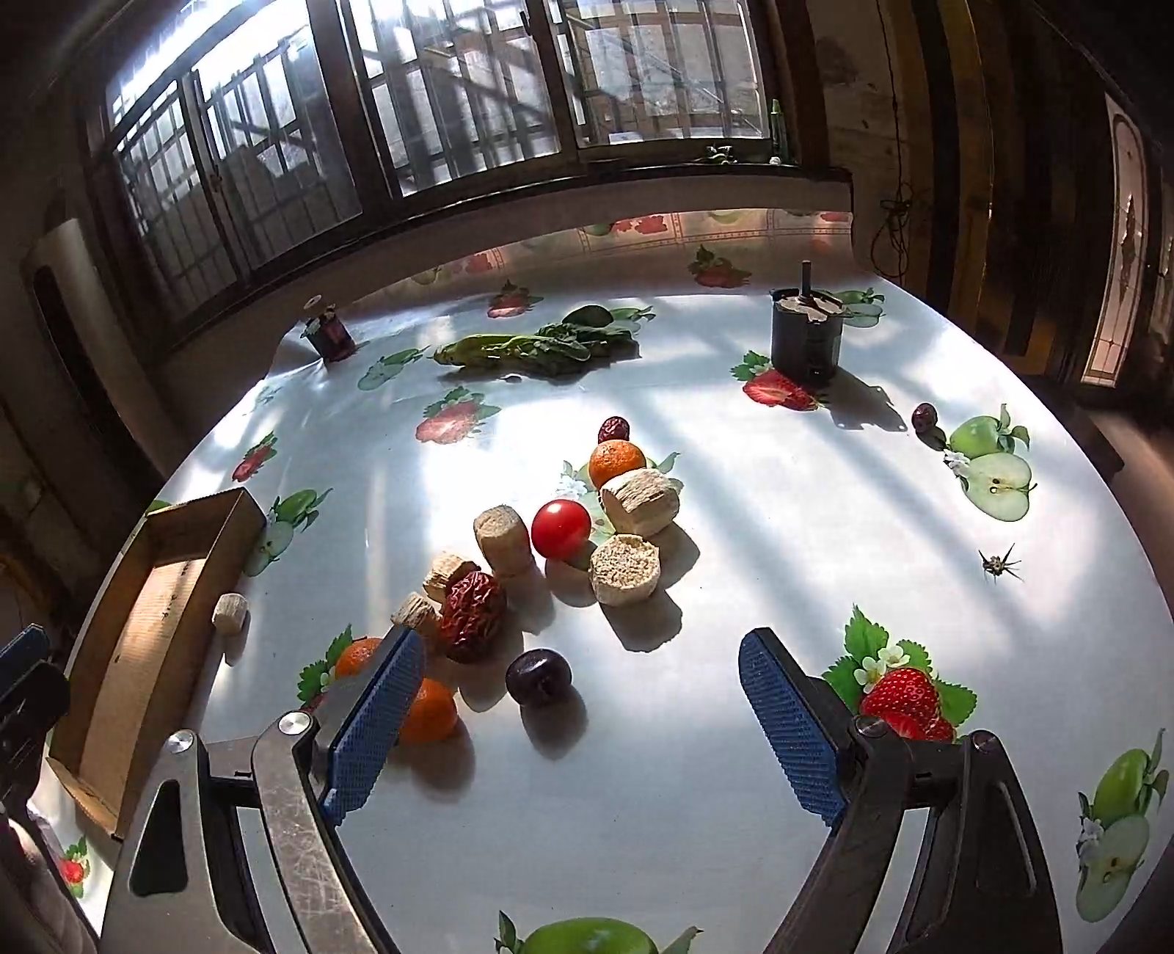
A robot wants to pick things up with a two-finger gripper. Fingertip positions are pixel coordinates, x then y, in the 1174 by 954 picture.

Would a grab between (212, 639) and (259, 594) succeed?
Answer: No

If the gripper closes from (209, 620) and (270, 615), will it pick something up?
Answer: No

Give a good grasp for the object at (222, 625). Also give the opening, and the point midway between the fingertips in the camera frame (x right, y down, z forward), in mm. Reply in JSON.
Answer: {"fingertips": [[216, 655], [258, 584]], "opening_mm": 62, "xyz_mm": [-241, 79, 241]}

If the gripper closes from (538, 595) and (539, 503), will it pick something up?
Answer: Yes

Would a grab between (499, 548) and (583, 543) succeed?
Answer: No

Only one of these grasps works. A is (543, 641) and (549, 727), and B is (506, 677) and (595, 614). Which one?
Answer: A

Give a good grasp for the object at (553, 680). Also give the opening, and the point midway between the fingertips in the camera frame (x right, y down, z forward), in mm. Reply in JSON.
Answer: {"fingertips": [[495, 714], [589, 652]], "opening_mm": 50, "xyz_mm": [-16, 77, 184]}

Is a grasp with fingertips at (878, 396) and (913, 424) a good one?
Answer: No

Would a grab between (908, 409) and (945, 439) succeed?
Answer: Yes

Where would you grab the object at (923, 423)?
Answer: [[907, 410], [941, 440]]

